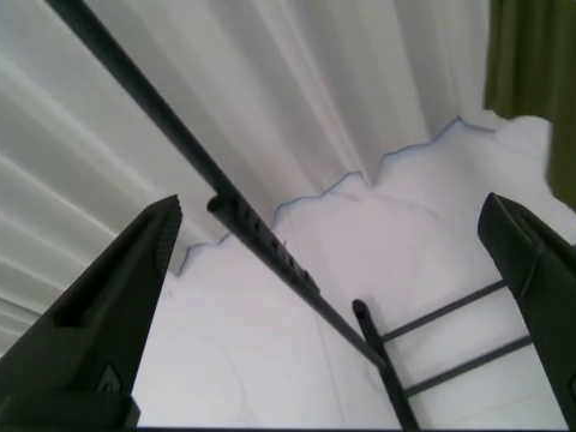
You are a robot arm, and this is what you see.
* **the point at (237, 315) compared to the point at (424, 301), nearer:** the point at (424, 301)
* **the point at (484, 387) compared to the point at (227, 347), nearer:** the point at (484, 387)
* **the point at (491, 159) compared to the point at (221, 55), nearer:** the point at (221, 55)
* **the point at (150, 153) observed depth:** 111.6 cm
